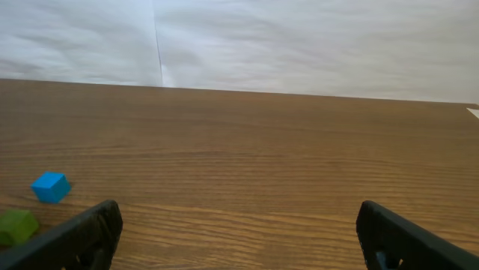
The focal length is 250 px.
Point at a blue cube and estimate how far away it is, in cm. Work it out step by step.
Position in the image: (51, 187)
Edges: (42, 175), (61, 200)
Size in pixels = √((61 - 42)² + (200 - 175)²) = 31 px
Physical size ≈ 4.0 cm
Distance from the camera = focal length × physical size / size in pixels = 250 × 4.0 / 31 = 32.3 cm
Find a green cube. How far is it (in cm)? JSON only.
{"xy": [15, 224], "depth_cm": 25.2}
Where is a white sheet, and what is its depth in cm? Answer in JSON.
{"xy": [300, 45], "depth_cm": 56.7}
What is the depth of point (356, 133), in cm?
48.1
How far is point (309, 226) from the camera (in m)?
0.294
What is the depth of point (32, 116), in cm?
49.6
